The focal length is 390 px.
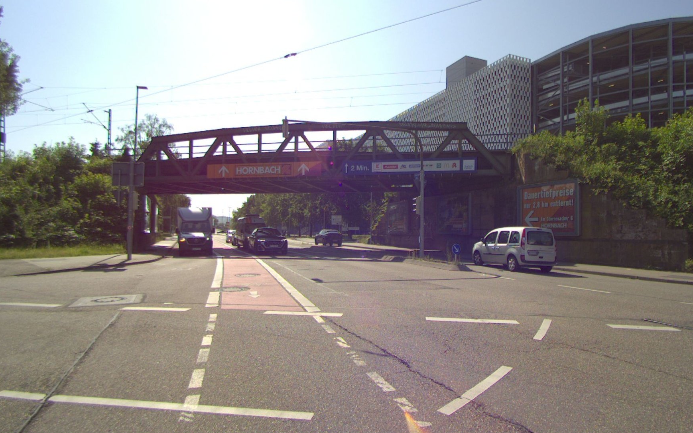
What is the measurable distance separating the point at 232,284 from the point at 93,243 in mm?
15659

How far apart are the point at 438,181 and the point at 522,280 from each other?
1957 cm

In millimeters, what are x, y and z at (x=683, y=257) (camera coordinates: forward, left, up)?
(15421, -13412, -1572)

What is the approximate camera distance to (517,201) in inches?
906

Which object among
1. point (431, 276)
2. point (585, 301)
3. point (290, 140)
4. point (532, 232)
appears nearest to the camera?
point (585, 301)

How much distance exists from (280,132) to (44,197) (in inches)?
724

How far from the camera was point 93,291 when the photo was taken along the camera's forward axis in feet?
31.2

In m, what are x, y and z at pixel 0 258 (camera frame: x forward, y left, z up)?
(16.49, 14.36, -1.68)

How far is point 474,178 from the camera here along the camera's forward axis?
94.1 feet

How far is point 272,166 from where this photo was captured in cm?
2860

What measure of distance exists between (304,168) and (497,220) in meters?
13.5

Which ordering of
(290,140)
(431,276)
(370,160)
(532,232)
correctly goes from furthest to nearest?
(290,140), (370,160), (532,232), (431,276)

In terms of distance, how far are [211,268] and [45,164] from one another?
22.0m

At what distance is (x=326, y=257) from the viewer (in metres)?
19.9

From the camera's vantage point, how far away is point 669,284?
11583mm

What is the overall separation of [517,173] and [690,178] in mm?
8177

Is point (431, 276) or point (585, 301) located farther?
point (431, 276)

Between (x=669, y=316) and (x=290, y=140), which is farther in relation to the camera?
(x=290, y=140)

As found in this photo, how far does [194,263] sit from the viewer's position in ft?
54.8

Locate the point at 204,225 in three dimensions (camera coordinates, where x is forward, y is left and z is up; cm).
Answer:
(2652, 952, -57)

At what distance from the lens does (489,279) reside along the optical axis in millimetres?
11965

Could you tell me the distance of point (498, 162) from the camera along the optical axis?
25.5 meters

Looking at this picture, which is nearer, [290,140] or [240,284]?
[240,284]
